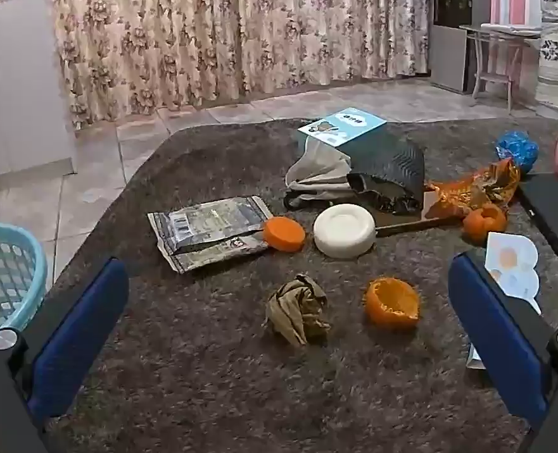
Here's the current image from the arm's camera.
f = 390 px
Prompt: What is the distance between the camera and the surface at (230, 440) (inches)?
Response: 8.3 in

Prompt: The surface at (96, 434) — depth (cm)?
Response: 20.6 cm

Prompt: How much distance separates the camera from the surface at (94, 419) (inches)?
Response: 8.5 in

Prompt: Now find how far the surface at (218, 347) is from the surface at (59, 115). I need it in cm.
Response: 170.2 cm

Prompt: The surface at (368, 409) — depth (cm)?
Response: 22.6 cm

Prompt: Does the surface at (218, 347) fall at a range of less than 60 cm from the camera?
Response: yes

